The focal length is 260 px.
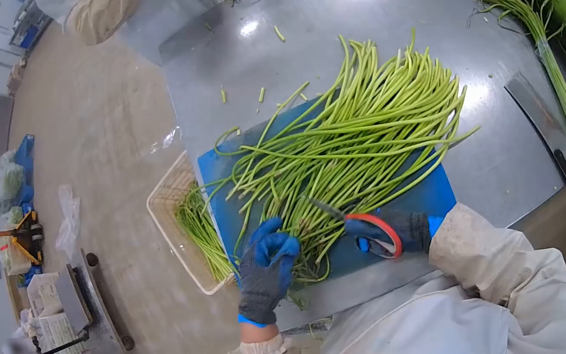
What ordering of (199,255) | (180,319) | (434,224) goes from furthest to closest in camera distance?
1. (180,319)
2. (199,255)
3. (434,224)

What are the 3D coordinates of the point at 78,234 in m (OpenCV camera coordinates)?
(-2.084, 0.497, 2.042)

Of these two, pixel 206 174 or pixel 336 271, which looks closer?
pixel 336 271

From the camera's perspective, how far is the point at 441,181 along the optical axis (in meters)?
0.429

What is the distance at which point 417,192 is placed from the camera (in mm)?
436

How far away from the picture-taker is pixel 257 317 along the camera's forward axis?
31.3 cm

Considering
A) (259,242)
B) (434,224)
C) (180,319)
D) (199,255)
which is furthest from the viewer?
(180,319)

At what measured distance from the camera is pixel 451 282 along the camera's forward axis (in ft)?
1.000

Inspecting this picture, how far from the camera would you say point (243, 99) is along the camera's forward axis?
598 millimetres

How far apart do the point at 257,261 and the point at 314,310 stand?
0.762 ft

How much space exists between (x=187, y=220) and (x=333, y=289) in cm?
109.1

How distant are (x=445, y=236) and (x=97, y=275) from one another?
254.6 centimetres

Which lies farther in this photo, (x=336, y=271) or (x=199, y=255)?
(x=199, y=255)

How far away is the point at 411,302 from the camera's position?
0.258 m

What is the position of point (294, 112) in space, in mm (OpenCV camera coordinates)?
(22, -131, 525)

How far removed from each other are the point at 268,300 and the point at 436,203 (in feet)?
1.106

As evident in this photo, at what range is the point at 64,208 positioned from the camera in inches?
81.73

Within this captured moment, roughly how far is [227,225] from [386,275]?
338mm

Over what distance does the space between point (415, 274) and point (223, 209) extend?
0.411 metres

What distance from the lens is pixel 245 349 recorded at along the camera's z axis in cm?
30.4

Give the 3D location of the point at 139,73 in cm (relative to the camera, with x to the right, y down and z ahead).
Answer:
(-124.7, -96.0, 196.3)

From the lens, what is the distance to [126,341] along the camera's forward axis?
1.529 metres
